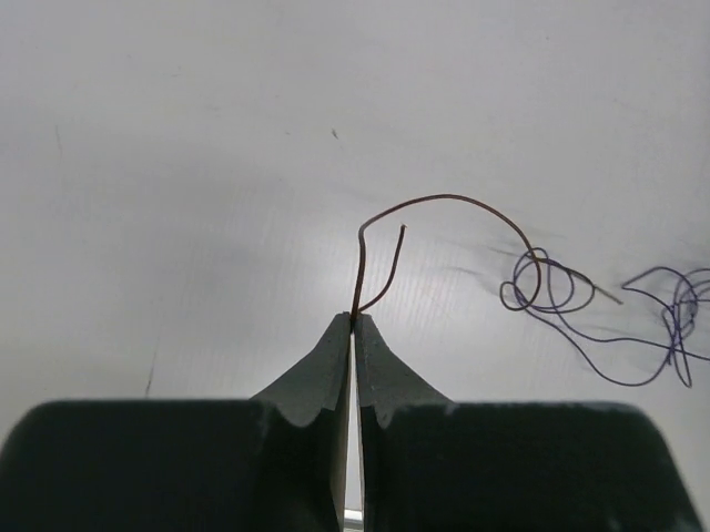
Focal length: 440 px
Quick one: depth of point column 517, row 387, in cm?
34.2
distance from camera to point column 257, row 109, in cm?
30.3
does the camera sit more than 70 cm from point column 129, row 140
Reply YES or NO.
NO.
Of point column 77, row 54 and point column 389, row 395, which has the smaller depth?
point column 389, row 395
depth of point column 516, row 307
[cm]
33.8
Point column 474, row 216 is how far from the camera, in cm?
32.9
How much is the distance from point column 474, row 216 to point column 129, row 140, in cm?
25.0
